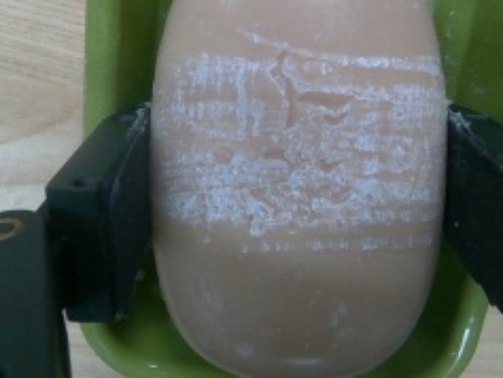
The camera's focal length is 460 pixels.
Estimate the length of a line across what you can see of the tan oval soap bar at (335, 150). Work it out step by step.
Physical span ≈ 5.4 cm
Endpoints: (151, 143), (442, 155)
Span in pixels = √((442 - 151)² + (155 - 143)²) = 291 px
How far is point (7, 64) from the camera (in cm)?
12.7
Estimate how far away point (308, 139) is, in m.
0.077
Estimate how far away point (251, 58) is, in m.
0.076
